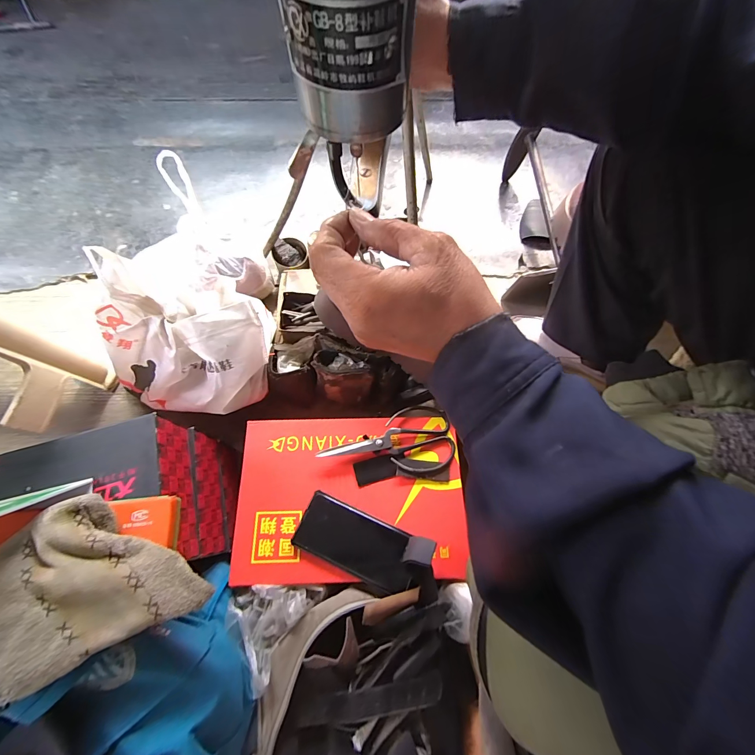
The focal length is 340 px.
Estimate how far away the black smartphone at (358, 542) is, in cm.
46.1
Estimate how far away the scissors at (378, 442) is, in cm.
49.5
